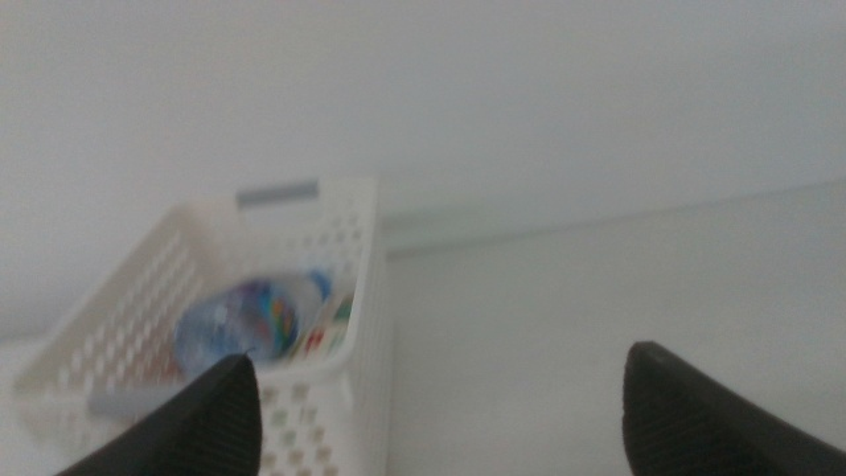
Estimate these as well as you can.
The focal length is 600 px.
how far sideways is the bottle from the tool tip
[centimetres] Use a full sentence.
The left/right displacement of the bottle relative to the tool tip is 12.7 cm to the left.
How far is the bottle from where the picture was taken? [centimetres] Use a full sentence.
The depth of the bottle is 43.4 cm.
